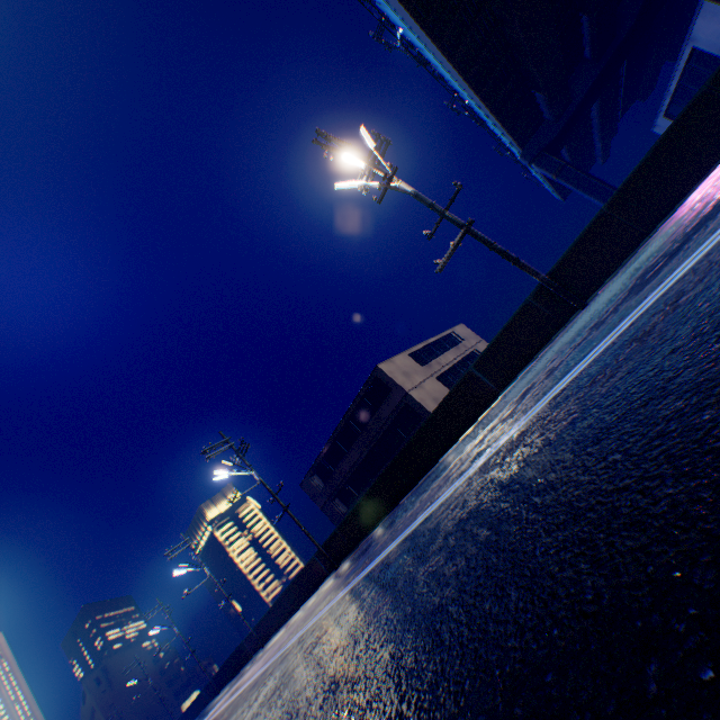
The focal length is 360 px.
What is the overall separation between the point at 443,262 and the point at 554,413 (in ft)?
29.7

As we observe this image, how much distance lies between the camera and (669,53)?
64.4m

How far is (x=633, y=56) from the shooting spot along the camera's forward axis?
51.0 metres

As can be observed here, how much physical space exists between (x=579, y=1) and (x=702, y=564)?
41.0 metres

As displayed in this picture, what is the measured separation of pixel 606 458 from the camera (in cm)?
150

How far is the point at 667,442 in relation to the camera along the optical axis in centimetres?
120

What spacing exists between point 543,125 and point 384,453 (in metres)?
37.5

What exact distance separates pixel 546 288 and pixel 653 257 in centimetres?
509

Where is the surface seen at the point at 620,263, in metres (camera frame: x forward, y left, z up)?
(9.29, -6.72, 2.48)

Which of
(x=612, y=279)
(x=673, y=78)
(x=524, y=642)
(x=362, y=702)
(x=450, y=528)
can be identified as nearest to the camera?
(x=524, y=642)

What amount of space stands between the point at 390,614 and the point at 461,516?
92 centimetres

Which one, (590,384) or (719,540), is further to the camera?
(590,384)

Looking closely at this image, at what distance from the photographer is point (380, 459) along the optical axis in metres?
29.4

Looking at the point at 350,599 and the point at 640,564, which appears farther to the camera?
the point at 350,599

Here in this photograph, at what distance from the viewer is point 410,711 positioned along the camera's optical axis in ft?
4.25

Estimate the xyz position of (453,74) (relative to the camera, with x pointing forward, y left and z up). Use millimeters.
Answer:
(22953, -5989, 18183)

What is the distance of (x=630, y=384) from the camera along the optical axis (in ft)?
6.41

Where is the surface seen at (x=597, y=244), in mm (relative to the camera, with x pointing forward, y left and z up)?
(9445, -6243, 3025)

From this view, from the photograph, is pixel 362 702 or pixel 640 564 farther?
pixel 362 702

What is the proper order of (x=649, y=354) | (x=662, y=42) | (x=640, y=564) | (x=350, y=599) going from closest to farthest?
(x=640, y=564) → (x=649, y=354) → (x=350, y=599) → (x=662, y=42)

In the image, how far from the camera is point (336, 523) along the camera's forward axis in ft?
109

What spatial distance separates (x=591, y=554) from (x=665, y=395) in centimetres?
82

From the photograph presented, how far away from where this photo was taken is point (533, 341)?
35.6ft
